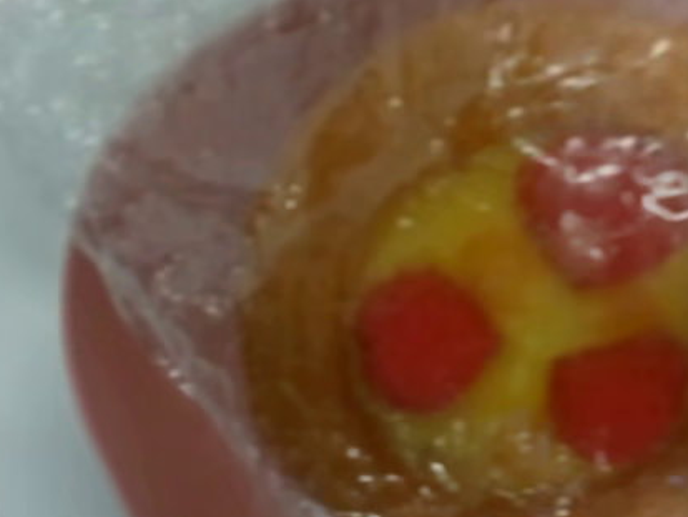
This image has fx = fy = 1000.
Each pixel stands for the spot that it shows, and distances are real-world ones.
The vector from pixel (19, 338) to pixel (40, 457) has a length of 20 mm.
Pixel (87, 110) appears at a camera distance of 161 mm.
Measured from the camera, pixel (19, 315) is 167 mm away.
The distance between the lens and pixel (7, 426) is 170 mm.
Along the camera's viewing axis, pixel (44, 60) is 160 mm out.
